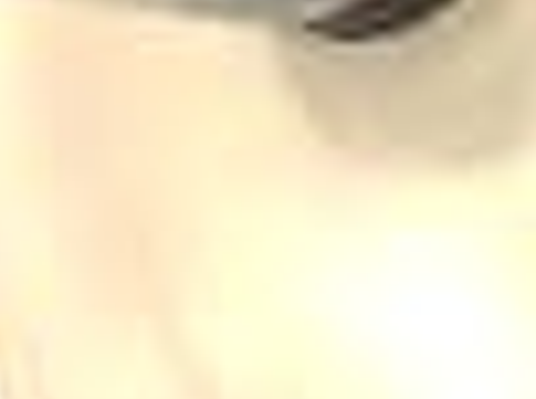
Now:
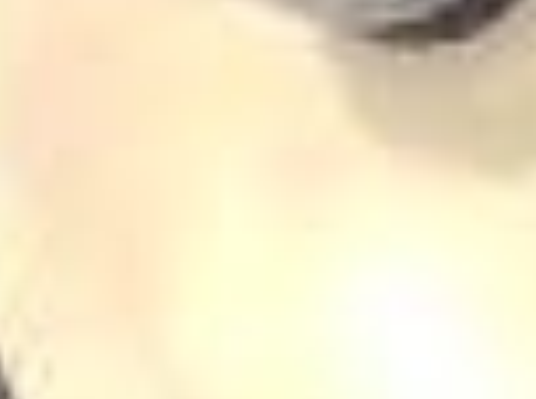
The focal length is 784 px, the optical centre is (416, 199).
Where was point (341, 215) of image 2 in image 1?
[303, 218]
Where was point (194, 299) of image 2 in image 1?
[161, 308]
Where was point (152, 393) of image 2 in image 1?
out of view
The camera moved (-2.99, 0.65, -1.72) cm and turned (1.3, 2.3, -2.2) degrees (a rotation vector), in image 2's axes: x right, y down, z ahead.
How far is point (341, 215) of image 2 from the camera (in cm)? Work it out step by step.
Match in image 1: (303, 218)
Lens distortion: small
Corrected for the turn = (303, 218) rotated by (-1.3, -2.3, 2.2) degrees = (270, 231)
Disparity in x = 270 - 341 = -71 px
Pixels from centre = 270 - 416 = -146 px
Depth = (focal length × move right - pixels from centre × move ahead) / disparity = (784 × (-2.99) - (-146) × (-1.72)) / (-71) = (-2344.16 - 251.12) / (-71) = -2595.28 / (-71) = 36.6 cm
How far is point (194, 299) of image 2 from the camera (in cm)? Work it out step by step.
Match in image 1: (161, 308)
Lens distortion: too large to triangulate
Depth by eye ≈ 37.7 cm
